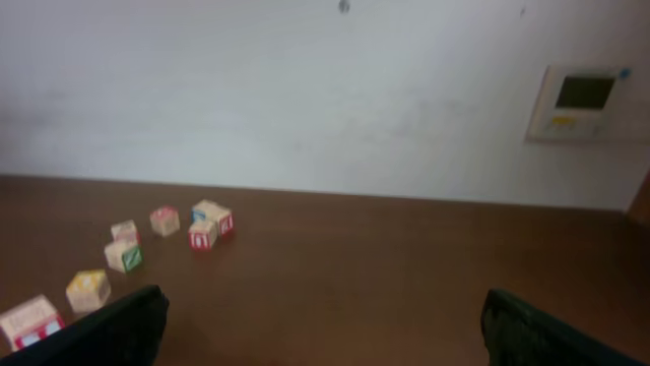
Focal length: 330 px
The distance from the camera to the spot at pixel (312,123) exceeds that to the spot at pixel (389,350) by 26.3 cm.
The scene depth at the spot at pixel (133,311) is 7.9 cm.
The spot at pixel (631,89) is more remote from the camera than the spot at pixel (34,313) by 28.7 cm.
